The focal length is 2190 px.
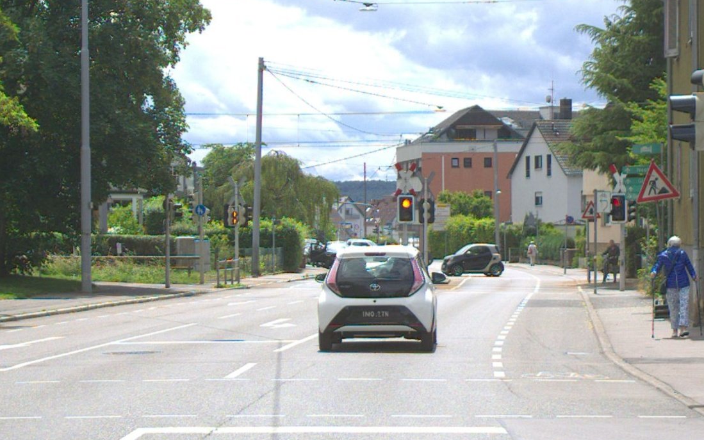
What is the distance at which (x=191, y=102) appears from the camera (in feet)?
234

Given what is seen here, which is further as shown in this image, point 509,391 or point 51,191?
point 51,191

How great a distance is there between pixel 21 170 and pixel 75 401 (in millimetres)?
46178

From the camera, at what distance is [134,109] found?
66930mm

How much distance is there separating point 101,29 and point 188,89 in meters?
5.52

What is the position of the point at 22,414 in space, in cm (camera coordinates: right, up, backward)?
(-309, -182, -2052)

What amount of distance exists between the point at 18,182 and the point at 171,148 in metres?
4.88

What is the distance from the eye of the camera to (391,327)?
29.9m

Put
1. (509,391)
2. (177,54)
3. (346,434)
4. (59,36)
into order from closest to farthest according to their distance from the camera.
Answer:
(346,434), (509,391), (59,36), (177,54)

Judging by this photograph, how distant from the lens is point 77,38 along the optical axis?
66.1 metres

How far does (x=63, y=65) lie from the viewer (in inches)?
2537

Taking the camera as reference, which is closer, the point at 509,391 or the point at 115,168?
the point at 509,391

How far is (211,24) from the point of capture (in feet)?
238

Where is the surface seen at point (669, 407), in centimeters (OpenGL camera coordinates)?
(310, -182, -2147)

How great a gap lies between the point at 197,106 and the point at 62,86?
1035 centimetres

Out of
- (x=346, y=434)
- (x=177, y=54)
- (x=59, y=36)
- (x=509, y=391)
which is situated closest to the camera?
(x=346, y=434)

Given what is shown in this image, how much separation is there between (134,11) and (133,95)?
301cm

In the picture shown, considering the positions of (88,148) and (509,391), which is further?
(88,148)

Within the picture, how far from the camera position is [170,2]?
68840mm

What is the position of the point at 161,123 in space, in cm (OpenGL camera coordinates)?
(-615, 311, -7102)

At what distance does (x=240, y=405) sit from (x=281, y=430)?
2.81 meters

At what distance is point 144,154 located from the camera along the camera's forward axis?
2627 inches

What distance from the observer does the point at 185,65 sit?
226ft
